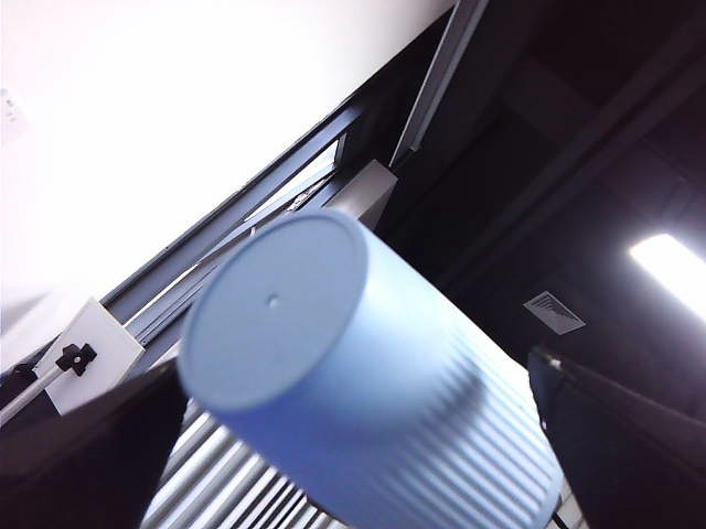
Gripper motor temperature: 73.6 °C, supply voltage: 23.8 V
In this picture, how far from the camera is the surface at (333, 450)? 100 mm
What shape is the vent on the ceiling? It's a flat rectangle.
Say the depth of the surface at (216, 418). 99 mm
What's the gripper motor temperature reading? The gripper motor is at 73.6 °C.
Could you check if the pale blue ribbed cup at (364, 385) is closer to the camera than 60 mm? no
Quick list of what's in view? Blue cup, gripper fingers, ceiling light, vent, black knob
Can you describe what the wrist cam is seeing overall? The camera is tilted and looking up inside a room with a dark ceiling, a lit lamp and a bright white area at upper left. A light blue ribbed cup fills the middle of the view, with dark gripper fingers on either side.
